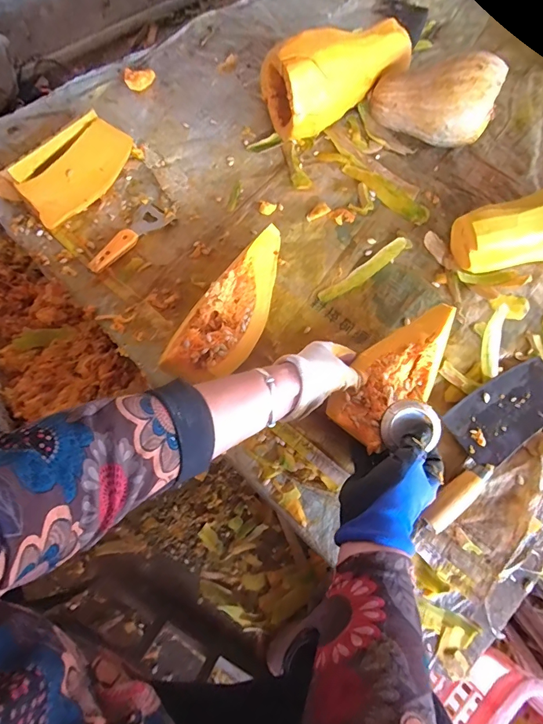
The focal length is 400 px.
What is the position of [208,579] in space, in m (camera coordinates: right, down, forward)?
(-0.116, 0.402, 0.734)

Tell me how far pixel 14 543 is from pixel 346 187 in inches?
24.27

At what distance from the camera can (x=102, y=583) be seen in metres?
0.737

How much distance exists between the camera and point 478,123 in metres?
0.576

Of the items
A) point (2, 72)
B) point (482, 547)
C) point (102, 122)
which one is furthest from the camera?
point (2, 72)

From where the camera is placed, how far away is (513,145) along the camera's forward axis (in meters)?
0.656

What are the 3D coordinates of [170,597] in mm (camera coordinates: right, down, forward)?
(-185, 429, 725)

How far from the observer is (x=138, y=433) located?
0.304 metres

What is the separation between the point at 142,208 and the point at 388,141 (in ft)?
1.365

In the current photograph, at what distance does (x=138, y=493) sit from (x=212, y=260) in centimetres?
37.4

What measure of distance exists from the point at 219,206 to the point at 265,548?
0.606m

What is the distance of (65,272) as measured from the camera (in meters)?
0.591

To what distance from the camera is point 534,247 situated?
52.5 centimetres

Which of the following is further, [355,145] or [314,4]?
[314,4]

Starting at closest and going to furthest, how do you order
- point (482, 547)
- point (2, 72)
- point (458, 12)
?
1. point (482, 547)
2. point (458, 12)
3. point (2, 72)

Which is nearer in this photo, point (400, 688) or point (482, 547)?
point (400, 688)

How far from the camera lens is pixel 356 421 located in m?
0.461

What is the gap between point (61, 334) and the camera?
2.253 ft

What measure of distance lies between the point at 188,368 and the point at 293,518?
0.219m

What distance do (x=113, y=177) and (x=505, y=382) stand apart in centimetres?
64.1

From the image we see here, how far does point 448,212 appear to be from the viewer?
0.619 meters

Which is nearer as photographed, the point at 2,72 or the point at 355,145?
the point at 355,145

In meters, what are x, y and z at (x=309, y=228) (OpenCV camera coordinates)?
(0.058, -0.202, 0.609)
